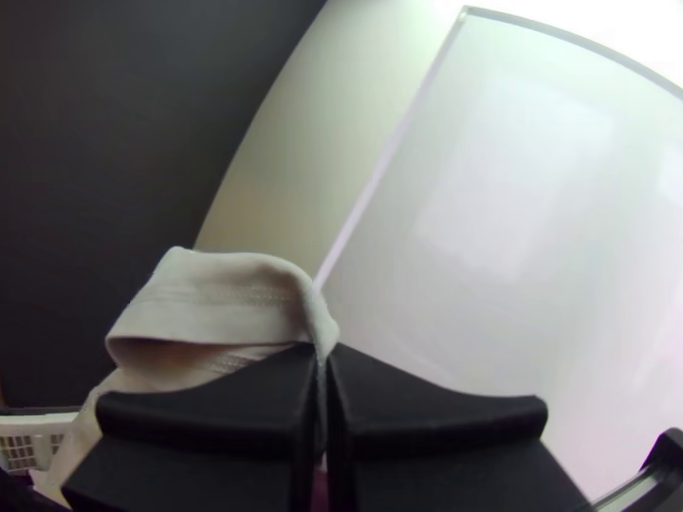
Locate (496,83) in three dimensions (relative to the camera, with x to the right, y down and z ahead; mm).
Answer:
(357, -389, 609)

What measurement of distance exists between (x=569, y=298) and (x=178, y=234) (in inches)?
43.85

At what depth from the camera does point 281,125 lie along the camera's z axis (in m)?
0.948

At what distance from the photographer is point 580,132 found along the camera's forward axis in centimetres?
50.4

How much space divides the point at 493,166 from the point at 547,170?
0.116m

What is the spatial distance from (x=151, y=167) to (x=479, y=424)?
1.042 metres

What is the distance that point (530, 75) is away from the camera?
1.853 ft

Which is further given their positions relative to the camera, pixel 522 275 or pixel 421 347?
pixel 421 347

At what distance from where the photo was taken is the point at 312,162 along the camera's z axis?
0.857 meters

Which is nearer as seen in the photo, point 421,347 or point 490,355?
point 490,355

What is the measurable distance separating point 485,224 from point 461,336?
22.3 cm

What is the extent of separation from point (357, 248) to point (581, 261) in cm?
48.5

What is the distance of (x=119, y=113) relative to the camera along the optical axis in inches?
27.22

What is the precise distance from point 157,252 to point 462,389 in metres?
0.986

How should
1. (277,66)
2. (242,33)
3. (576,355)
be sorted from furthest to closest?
(277,66)
(242,33)
(576,355)

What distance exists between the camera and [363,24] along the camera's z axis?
833 mm

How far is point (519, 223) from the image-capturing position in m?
0.563

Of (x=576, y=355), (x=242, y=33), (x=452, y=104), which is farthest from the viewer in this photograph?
(x=242, y=33)

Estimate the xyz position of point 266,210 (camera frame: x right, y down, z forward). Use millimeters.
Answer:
(-217, -131, 926)

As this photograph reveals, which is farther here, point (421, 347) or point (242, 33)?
point (242, 33)

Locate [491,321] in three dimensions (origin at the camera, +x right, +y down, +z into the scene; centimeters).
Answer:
(28.7, 12.3, 56.8)

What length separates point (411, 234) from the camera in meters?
0.682

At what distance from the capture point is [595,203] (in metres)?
0.483
